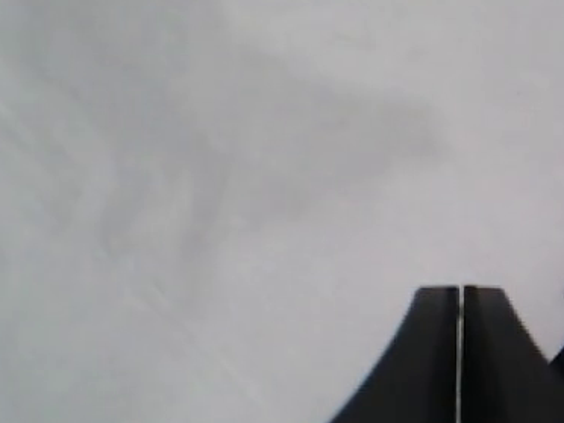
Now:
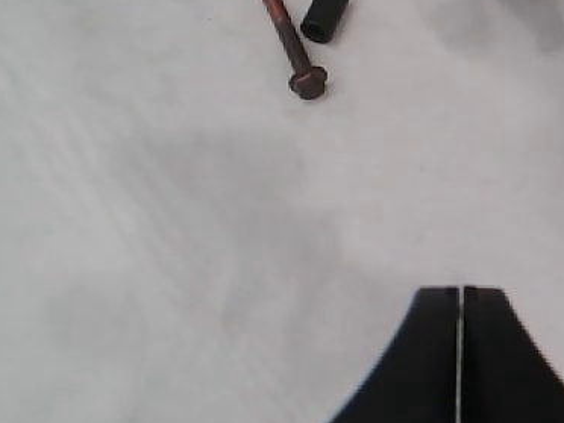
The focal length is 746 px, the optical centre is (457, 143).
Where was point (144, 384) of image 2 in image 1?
[10, 317]
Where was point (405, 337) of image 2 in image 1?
on the gripper
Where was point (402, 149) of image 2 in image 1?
[309, 13]
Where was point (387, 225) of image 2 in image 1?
[295, 110]
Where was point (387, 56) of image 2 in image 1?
out of view
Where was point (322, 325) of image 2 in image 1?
[222, 234]
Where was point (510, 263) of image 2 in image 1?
[443, 149]
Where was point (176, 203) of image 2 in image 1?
[23, 94]
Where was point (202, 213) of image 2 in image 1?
[58, 105]
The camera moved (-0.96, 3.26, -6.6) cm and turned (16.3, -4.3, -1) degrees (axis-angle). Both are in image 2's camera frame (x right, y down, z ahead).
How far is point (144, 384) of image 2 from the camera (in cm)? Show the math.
Match in image 1: (10, 317)
Lens distortion: too large to triangulate
Depth by eye ≈ 32.1 cm
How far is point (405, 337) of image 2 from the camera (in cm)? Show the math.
Match in image 1: it moves with the camera, so can't triangulate
Depth by eye ≈ 9.7 cm
